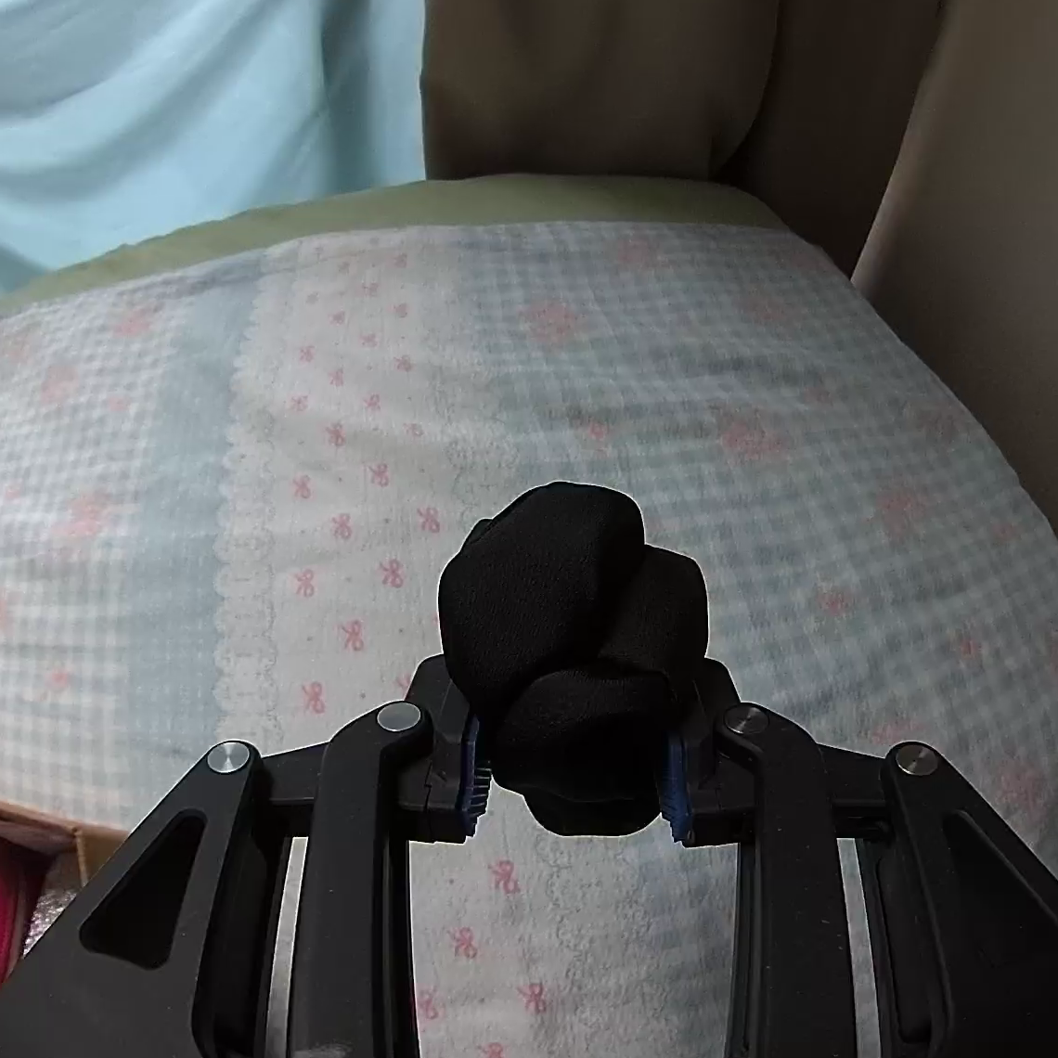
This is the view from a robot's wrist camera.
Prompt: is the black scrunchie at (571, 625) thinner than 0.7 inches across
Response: Nope

